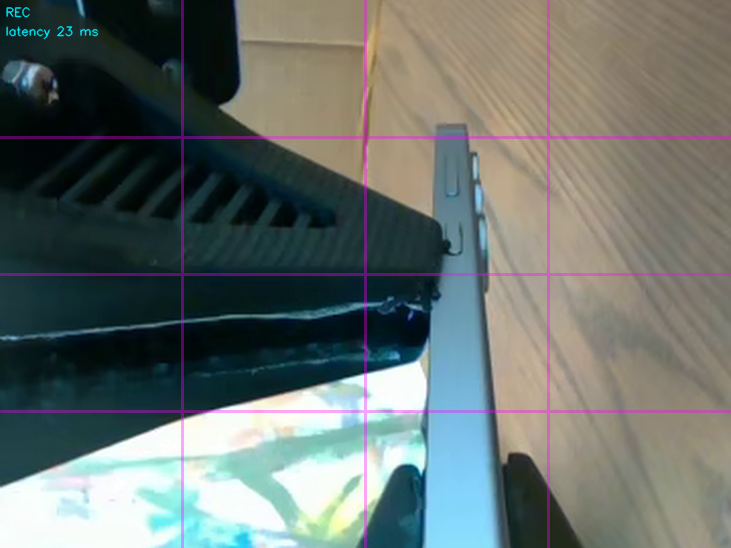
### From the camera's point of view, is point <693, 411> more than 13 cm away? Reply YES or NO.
YES

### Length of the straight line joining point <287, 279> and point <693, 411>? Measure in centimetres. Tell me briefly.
Around 21.2 cm, point to point.

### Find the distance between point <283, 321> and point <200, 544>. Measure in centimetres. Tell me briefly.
Roughly 125.6 cm in a straight line.

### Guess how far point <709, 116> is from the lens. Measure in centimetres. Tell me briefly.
Somewhere near 22.0 cm.

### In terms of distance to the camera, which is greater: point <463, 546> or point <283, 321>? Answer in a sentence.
The farther one is point <283, 321>.

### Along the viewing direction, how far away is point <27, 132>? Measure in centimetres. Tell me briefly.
9.6 cm or so.

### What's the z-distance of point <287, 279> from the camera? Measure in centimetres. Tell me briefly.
Approximately 8.1 cm.

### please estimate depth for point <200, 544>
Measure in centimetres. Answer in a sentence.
It's 121.5 cm away.

